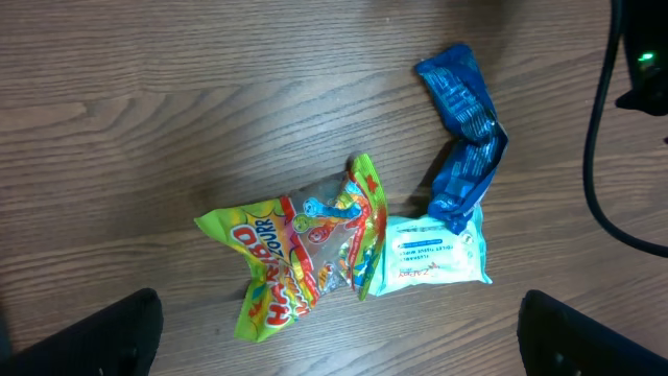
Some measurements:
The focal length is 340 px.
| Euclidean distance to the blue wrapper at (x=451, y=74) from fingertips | 0.283m |
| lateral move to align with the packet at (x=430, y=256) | right 0.093m |
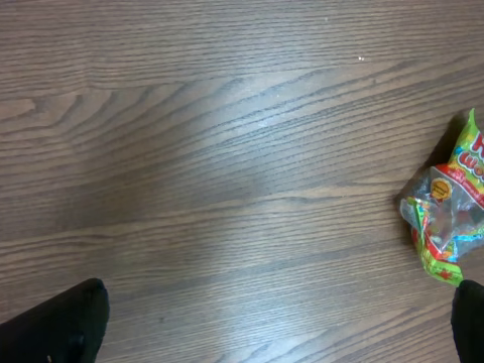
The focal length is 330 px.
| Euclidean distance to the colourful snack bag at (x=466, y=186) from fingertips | 0.306m |
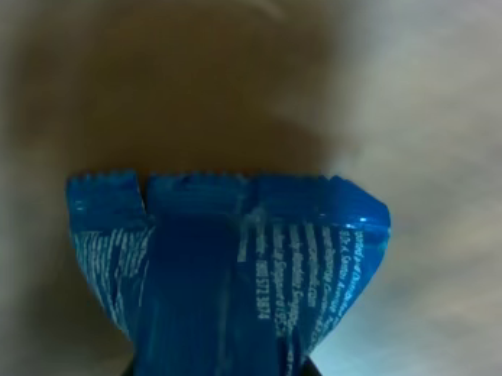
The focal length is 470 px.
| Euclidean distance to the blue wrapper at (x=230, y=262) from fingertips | 0.027m |
